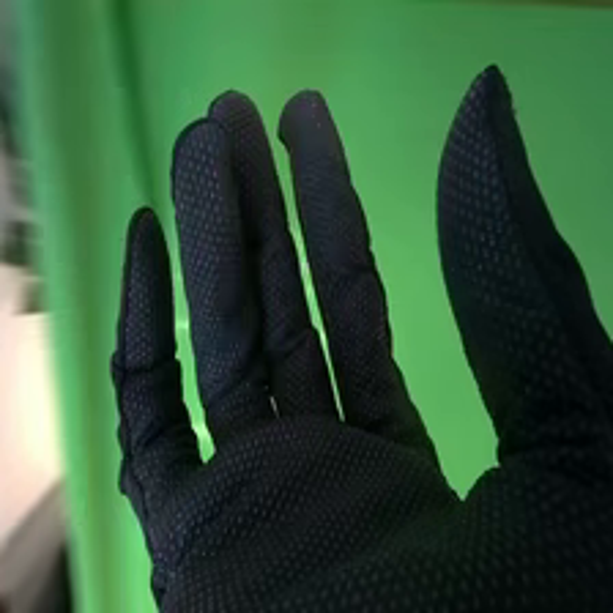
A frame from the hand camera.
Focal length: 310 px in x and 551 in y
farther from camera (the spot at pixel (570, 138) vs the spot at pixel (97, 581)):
the spot at pixel (97, 581)
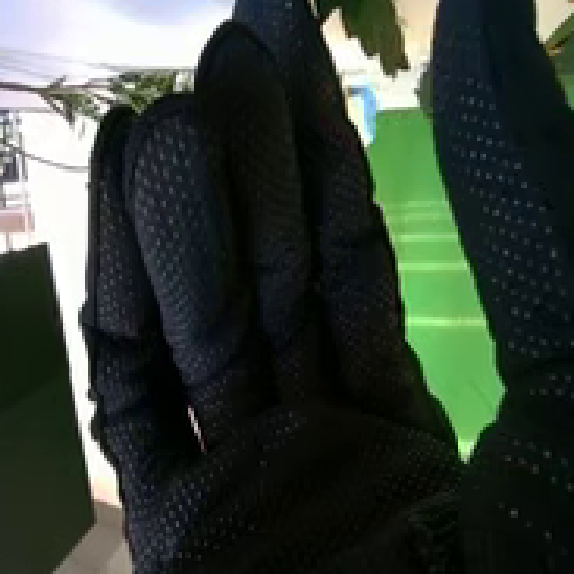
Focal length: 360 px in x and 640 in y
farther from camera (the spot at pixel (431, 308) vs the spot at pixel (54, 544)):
the spot at pixel (431, 308)
